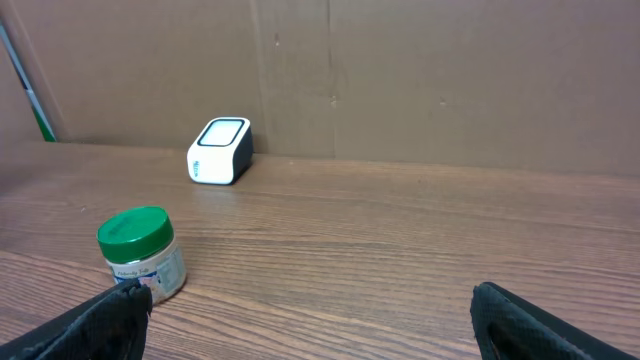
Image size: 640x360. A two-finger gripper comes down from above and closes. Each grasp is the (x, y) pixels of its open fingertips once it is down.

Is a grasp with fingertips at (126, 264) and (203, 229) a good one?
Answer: No

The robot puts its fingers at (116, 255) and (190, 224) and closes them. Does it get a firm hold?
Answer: No

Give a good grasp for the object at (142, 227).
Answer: [[94, 266], [184, 232]]

